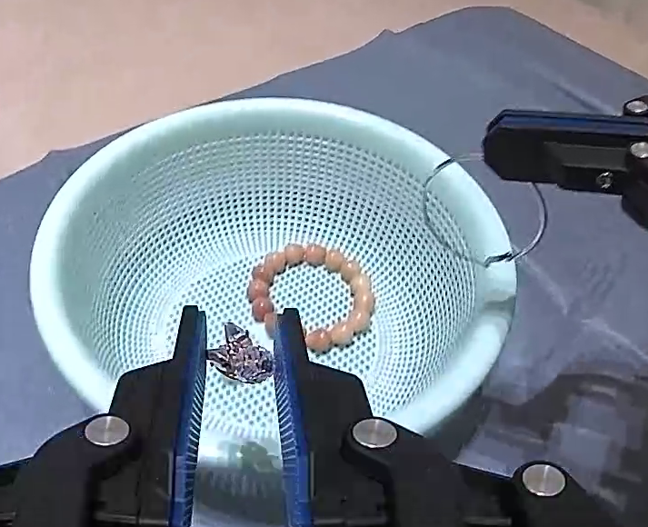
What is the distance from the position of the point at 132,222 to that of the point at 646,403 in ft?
0.980

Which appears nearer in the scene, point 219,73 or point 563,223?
point 563,223

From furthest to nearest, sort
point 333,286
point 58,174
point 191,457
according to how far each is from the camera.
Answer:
1. point 58,174
2. point 333,286
3. point 191,457

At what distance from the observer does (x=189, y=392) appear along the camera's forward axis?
9.2cm

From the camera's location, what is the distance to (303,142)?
308 millimetres

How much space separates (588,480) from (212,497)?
179 millimetres

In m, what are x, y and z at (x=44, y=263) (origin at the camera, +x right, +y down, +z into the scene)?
(-0.114, 0.002, 0.211)

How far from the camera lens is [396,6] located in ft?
1.924

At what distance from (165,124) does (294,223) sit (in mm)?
94

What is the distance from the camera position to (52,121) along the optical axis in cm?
39.6

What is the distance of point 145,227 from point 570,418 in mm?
246

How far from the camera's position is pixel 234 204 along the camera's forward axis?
0.316 meters

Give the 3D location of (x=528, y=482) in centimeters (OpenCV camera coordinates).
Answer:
(3.1, 3.3, 7.5)

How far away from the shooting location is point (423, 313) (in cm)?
28.7

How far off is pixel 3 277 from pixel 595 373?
0.341 m

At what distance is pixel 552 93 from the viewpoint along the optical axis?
0.456 meters

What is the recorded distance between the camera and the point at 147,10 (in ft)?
1.797

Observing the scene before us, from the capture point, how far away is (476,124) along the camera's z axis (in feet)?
1.380

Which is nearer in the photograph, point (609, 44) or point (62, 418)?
point (62, 418)

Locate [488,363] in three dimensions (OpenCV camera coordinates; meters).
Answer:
(0.061, 0.038, 0.199)

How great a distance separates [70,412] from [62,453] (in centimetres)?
19.6

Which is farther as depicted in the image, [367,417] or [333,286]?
[333,286]

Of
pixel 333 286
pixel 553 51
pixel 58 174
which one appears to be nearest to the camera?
pixel 333 286
